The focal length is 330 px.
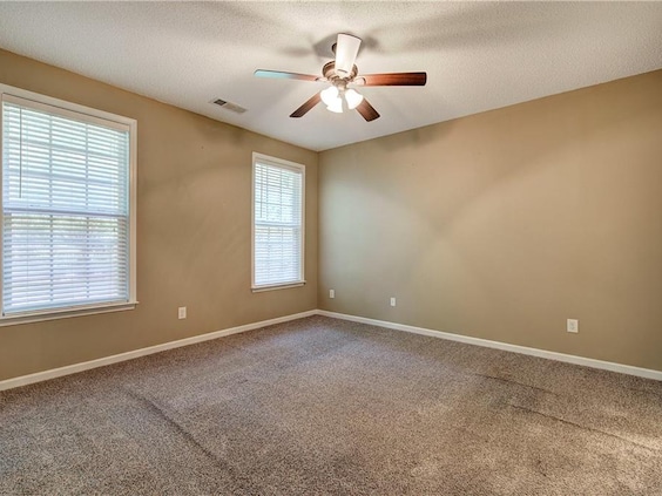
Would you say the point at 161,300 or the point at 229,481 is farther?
the point at 161,300

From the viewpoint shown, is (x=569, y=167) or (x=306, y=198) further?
(x=306, y=198)

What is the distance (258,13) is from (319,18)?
0.40 metres

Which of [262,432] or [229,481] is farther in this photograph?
[262,432]

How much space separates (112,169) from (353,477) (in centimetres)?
331

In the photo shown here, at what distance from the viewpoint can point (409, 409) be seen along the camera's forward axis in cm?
231

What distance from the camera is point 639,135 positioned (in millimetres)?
2843

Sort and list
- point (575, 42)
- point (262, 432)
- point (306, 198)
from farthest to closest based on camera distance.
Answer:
1. point (306, 198)
2. point (575, 42)
3. point (262, 432)

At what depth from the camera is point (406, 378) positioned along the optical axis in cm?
286

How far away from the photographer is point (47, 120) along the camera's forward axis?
2824 mm

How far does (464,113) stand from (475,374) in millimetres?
2781

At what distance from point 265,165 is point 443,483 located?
13.4 feet

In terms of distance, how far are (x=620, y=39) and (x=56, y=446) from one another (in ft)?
14.9

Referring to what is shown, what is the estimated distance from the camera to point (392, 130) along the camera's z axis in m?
4.32

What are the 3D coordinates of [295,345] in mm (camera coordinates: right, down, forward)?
(-399, 1100, 3751)

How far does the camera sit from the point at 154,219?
11.5 ft

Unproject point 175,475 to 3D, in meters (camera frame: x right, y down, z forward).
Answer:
(-0.77, 1.14, 1.66)

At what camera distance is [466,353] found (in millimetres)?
3459

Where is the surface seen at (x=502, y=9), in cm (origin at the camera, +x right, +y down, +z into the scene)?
(110, -152, 210)

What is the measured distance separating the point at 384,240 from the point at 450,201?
1.03 m

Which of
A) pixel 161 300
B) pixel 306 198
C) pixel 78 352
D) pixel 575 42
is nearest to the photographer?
pixel 575 42

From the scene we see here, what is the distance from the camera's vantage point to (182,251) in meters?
3.74

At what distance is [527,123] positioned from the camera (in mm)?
3410
